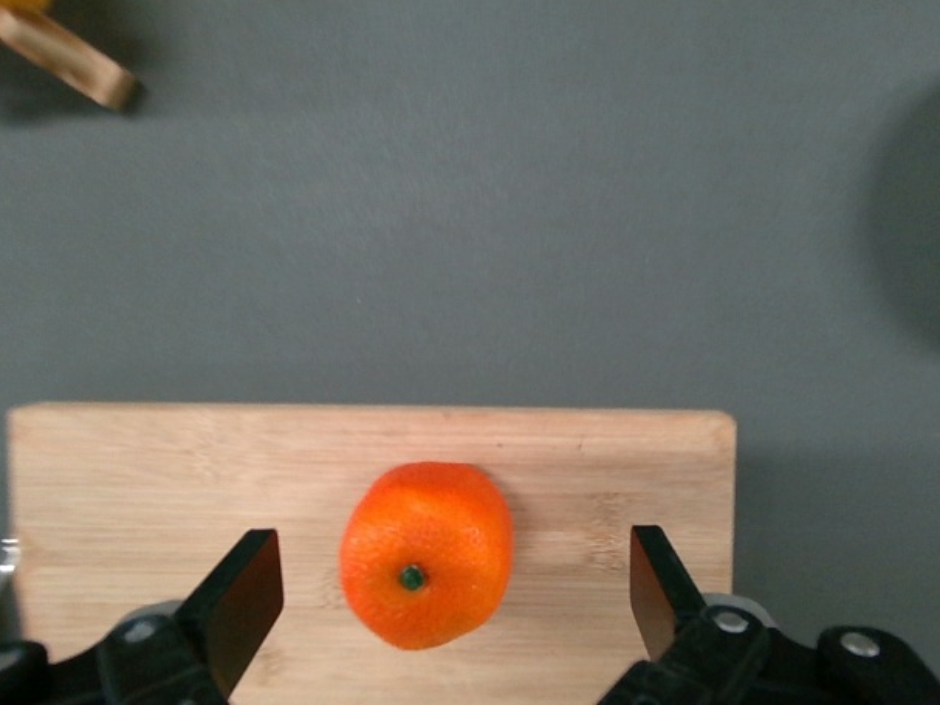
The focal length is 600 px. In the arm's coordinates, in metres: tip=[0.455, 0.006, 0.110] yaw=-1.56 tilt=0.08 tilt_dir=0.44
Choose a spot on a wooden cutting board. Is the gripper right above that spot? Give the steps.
Wooden cutting board: pixel (135, 496)
Spot straight below the gripper: (475, 495)
Gap right in the image ≈ -0.162 m
Gap up in the image ≈ -0.010 m
Image right, in the arm's axes = (cos(yaw), sin(yaw)) = (cos(-1.56), sin(-1.56)) = (0.011, -1.000)
Image up, in the arm's axes = (-sin(yaw), cos(yaw)) = (1.000, 0.011)
Move = gap right × image right + gap up × image up = -0.162 × (0.011, -1.000) + (-0.010) × (1.000, 0.011) = (-0.012, 0.162) m
Target = tip + move = (0.455, 0.006) + (-0.012, 0.162) = (0.443, 0.168) m
Distance to move = √((-0.012)² + 0.162²) = 0.162 m
Lined up (within 0.02 m)? 0.162 ≥ 0.02, so no
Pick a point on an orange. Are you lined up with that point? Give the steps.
Orange: pixel (426, 543)
Spot straight below the gripper: (475, 495)
Gap right in the image ≈ -0.017 m
Gap up in the image ≈ -0.013 m
Image right, in the arm's axes = (cos(yaw), sin(yaw)) = (cos(-1.56), sin(-1.56)) = (0.011, -1.000)
Image up, in the arm's axes = (-sin(yaw), cos(yaw)) = (1.000, 0.011)
Move = gap right × image right + gap up × image up = -0.017 × (0.011, -1.000) + (-0.013) × (1.000, 0.011) = (-0.013, 0.017) m
Target = tip + move = (0.455, 0.006) + (-0.013, 0.017) = (0.442, 0.023) m
Distance to move = √((-0.013)² + 0.017²) = 0.021 m
Lined up (within 0.02 m)? 0.021 ≥ 0.02, so no
